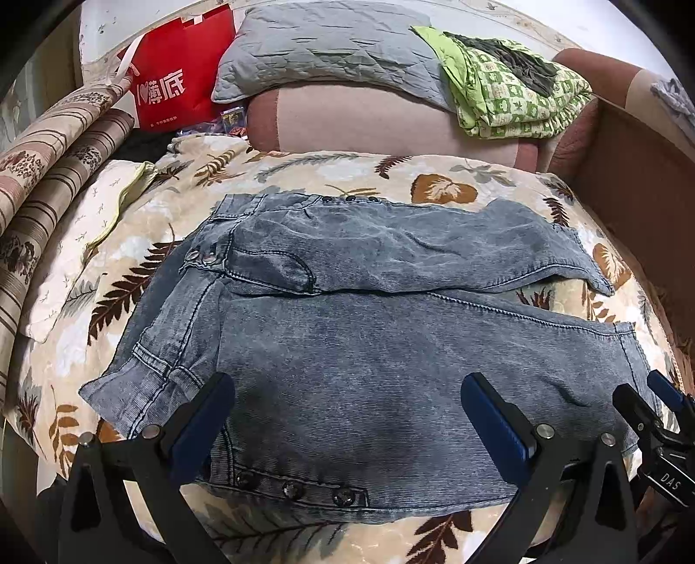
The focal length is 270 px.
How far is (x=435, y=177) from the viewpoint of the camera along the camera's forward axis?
17.53 inches

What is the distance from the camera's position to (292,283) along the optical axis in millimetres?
228

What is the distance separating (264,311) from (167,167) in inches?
21.50

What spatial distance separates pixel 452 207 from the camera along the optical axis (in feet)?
1.22

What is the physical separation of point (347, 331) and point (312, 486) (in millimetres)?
123

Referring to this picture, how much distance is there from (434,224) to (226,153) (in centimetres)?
46.3

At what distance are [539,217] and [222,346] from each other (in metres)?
0.39

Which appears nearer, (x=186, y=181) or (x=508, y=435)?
(x=508, y=435)

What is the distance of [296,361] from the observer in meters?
0.19

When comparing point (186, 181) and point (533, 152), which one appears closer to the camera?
point (186, 181)

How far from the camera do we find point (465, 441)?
15.3cm

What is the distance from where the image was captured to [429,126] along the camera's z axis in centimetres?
50.6

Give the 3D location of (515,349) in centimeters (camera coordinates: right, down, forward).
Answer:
(15.6, 4.8, 20.6)

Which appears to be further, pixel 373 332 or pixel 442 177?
pixel 442 177

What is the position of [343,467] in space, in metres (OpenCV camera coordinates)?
(-0.002, 0.107, 0.143)

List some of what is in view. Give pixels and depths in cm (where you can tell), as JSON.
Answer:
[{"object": "grey quilted cushion", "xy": [330, 48]}, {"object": "pink sofa bolster", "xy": [369, 117], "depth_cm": 50.7}, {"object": "green checked blanket", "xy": [513, 96]}, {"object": "red bag", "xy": [174, 83]}, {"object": "leaf-patterned blanket", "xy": [439, 191], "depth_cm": 40.3}]

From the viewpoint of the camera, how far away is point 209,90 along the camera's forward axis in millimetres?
437

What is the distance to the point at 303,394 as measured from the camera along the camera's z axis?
172 mm
